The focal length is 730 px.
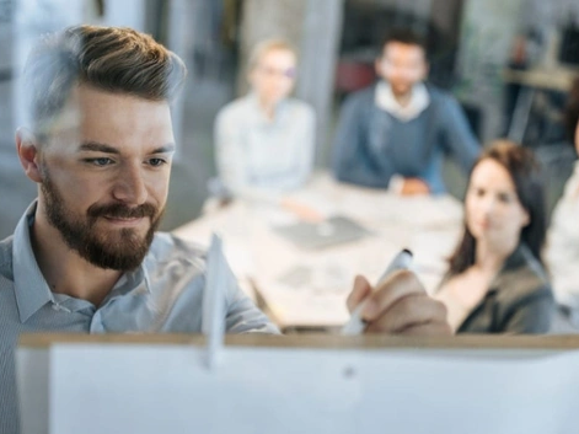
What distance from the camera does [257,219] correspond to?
7.08ft

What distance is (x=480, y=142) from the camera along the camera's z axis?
4.61 metres

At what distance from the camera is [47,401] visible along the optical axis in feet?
1.90

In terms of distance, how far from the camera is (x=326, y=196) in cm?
257

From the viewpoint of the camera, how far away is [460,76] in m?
4.52

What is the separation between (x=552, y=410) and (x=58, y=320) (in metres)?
0.50

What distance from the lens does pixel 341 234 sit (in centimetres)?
221

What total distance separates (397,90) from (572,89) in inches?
32.9

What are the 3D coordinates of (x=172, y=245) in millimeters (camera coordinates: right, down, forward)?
(-143, 35, 915)

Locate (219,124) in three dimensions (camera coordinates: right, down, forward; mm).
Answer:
(-252, -333, 2677)

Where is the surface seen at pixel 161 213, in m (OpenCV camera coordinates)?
(-0.14, 0.00, 0.81)

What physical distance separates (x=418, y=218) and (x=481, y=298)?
40.0 inches

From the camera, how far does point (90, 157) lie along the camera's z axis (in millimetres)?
709

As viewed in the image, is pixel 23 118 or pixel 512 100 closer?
pixel 23 118

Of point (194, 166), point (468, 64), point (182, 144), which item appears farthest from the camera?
point (468, 64)

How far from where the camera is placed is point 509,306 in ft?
4.75

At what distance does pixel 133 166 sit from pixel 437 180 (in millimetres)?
2245

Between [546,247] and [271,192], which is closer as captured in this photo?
[546,247]

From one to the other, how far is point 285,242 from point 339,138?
3.21 ft

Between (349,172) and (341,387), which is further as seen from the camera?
(349,172)

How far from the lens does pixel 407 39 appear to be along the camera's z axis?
123 inches

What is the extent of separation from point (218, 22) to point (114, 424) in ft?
10.2

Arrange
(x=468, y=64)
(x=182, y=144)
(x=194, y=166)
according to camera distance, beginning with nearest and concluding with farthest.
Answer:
(x=194, y=166) → (x=182, y=144) → (x=468, y=64)
